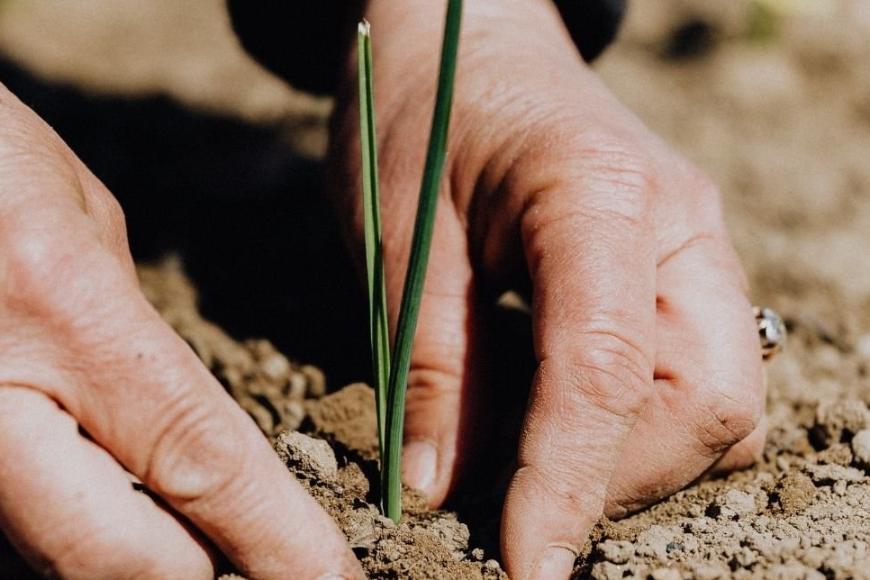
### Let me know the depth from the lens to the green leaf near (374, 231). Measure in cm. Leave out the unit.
26.8

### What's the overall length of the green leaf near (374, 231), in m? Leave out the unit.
0.079

